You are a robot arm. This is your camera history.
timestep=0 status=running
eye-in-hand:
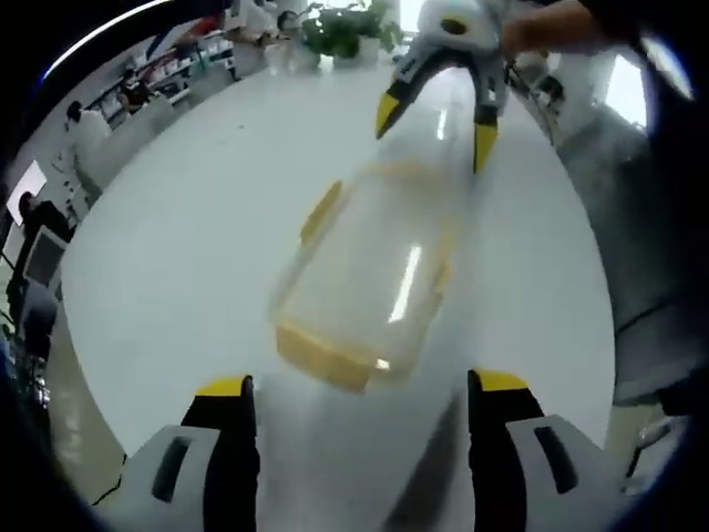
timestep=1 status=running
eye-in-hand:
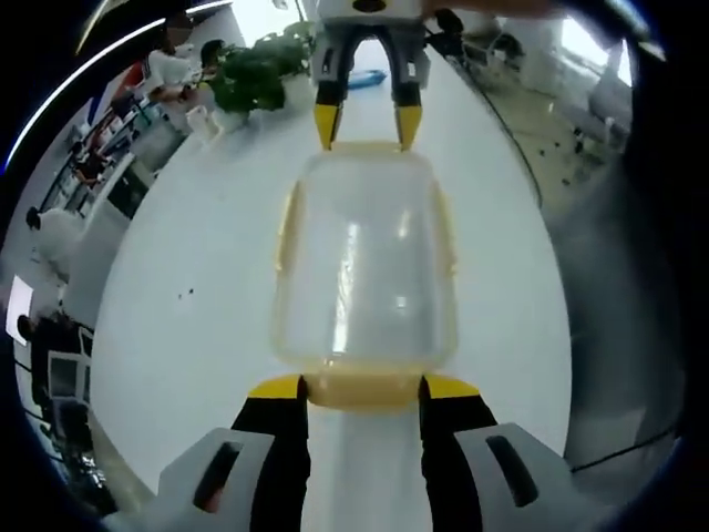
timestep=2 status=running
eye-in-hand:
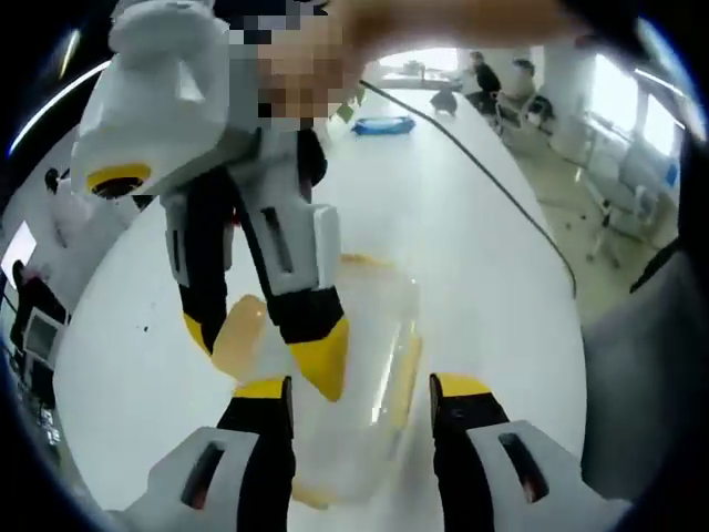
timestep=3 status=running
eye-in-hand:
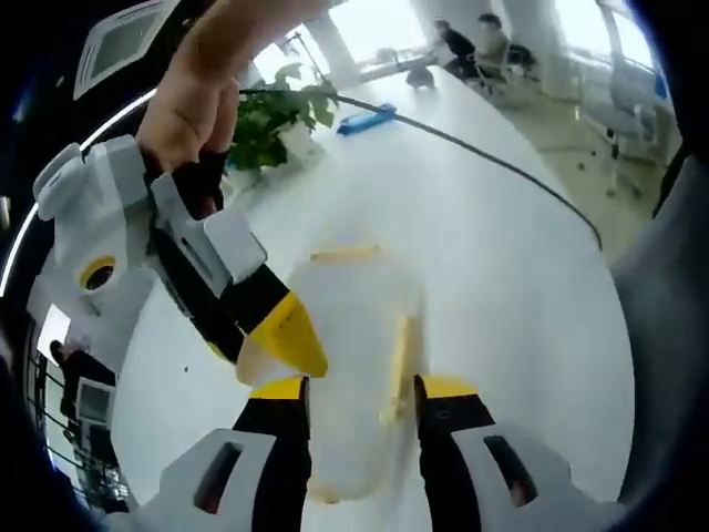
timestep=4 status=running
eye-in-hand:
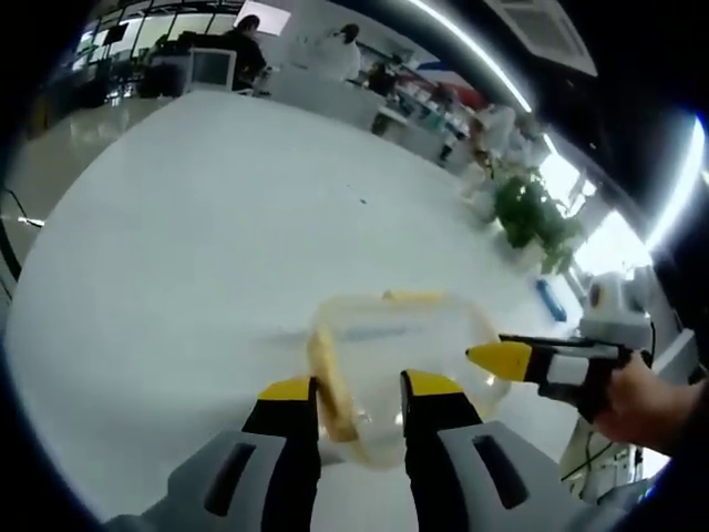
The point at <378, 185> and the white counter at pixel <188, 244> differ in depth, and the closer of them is the white counter at pixel <188, 244>.
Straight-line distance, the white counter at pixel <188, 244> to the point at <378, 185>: 15.7 inches.
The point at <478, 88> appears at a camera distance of 133.1 inches.
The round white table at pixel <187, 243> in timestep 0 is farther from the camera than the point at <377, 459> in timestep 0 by 3.8 inches.
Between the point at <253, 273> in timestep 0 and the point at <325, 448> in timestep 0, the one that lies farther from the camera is the point at <253, 273> in timestep 0.
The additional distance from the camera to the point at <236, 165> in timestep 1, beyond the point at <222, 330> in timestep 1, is 7.5 inches.
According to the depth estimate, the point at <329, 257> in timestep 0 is 7.2 inches from the camera.
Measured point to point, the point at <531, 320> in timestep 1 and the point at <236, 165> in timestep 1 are 25.9 inches apart.
